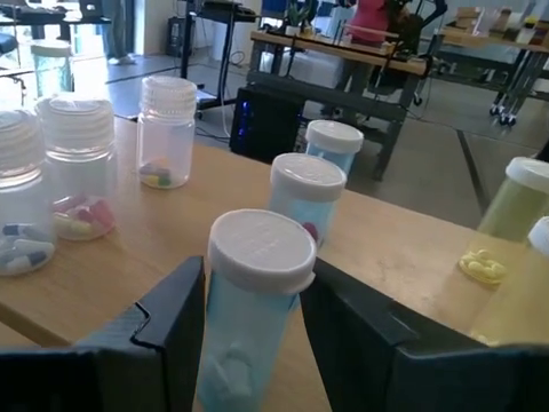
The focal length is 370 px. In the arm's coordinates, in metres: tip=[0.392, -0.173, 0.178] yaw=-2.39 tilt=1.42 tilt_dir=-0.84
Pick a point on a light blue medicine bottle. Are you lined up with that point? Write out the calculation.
Light blue medicine bottle: pixel (252, 300)
Where the gripper would land if it went straight down: (257, 269)
Gap right in the image ≈ -0.005 m
Gap up in the image ≈ -0.023 m
Image right, in the arm's axes = (cos(yaw), sin(yaw)) = (cos(-2.39), sin(-2.39)) = (-0.731, -0.683)
Image up, in the arm's axes = (-sin(yaw), cos(yaw)) = (0.683, -0.731)
Move = gap right · image right + gap up · image up = -0.005 · (-0.731, -0.683) + (-0.023) · (0.683, -0.731) = (-0.012, 0.020) m
Goal = tip + move = (0.392, -0.173) + (-0.012, 0.020) = (0.380, -0.153) m
Distance to move = √((-0.012)² + 0.020²) = 0.023 m
Lined up (within 0.02 m)? 0.023 ≥ 0.02, so no
